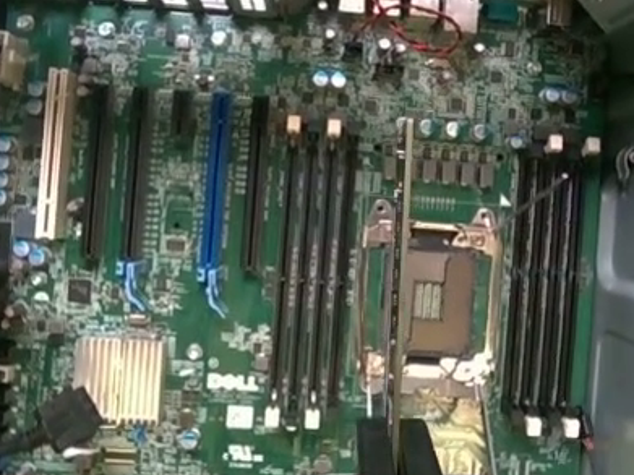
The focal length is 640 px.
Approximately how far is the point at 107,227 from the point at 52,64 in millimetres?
91

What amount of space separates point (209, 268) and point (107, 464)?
11.8 centimetres

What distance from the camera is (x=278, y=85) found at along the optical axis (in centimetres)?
33.7

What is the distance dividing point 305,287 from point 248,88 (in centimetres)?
11.0

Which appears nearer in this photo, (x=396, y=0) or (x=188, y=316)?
(x=396, y=0)

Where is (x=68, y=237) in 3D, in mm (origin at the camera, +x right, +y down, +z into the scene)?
(-129, 0, 338)

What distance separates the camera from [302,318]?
1.117 feet

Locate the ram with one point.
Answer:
[402,273]

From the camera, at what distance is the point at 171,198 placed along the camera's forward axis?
1.110 feet

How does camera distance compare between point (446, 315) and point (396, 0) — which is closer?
point (396, 0)

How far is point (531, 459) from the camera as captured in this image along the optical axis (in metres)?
0.349

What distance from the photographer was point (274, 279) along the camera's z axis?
34.1 centimetres

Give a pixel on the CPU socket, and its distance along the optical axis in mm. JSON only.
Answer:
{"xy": [448, 290], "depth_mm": 342}

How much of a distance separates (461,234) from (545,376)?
3.50 inches

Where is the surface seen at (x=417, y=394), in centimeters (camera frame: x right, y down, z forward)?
(5.4, 8.4, 34.6)

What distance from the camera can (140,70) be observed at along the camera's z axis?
335 mm

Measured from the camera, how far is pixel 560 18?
12.26 inches

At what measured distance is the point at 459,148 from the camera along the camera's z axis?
34.0 cm
